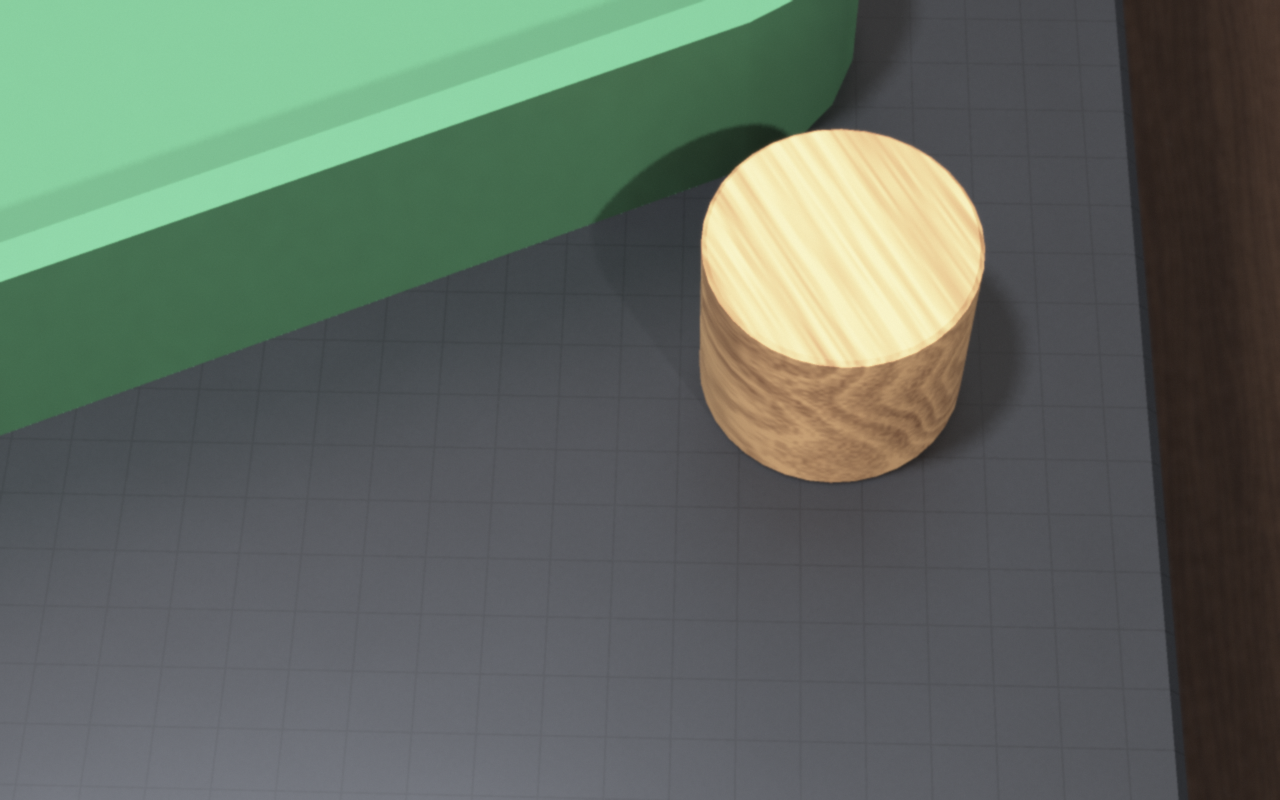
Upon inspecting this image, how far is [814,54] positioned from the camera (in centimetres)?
44.3

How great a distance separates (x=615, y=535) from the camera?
0.422m

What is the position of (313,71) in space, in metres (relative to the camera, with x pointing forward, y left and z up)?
(0.467, 0.062, 0.062)

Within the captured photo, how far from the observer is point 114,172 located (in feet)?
1.496

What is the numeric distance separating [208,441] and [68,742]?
59mm

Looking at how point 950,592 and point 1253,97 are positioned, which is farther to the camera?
point 1253,97

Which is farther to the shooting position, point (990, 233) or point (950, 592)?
point (990, 233)

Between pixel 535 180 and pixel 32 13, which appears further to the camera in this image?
pixel 32 13

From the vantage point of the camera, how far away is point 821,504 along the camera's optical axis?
1.391 feet

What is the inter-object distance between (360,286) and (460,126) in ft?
0.139

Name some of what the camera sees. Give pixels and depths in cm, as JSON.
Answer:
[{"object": "cylinder", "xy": [837, 303], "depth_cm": 39.6}]

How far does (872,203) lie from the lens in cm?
40.5

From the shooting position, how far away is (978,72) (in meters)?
0.468

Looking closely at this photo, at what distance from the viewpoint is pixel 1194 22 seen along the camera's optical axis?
1320mm

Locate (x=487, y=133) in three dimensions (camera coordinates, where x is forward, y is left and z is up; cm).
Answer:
(41.6, 2.6, 4.5)

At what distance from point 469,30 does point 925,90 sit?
0.087m

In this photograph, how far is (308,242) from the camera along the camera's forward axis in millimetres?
422

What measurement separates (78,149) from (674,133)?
11.2cm
